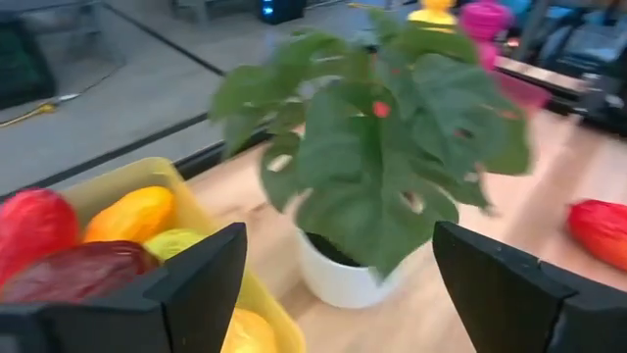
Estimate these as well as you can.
In image pixel coordinates, with x growing rightward, does the orange-red fruit at x=598, y=217 have a smaller x value than the dark red wrinkled fruit at x=79, y=274?
(a) yes (b) no

(b)

To stop the dark red wrinkled fruit at x=79, y=274 from being pushed sideways into the orange-red fruit at x=598, y=217, which side of the dark red wrinkled fruit at x=79, y=274 should a stopper go on, left or right, as the camera sees it?
(a) right (b) left

(a)

Someone says the dark red wrinkled fruit at x=79, y=274 is farther from the camera than the orange-red fruit at x=598, y=217. Are they right?
(a) no (b) yes

(a)

If the orange-red fruit at x=598, y=217 were picked up and set down right beside the dark red wrinkled fruit at x=79, y=274, would it have moved mostly toward the camera or away from the camera?
(a) toward the camera (b) away from the camera

(a)

Trimming the image upward from its lower edge, which of the orange-red fruit at x=598, y=217 or the dark red wrinkled fruit at x=79, y=274 is the first to be trimmed off?
(a) the orange-red fruit (b) the dark red wrinkled fruit

(b)

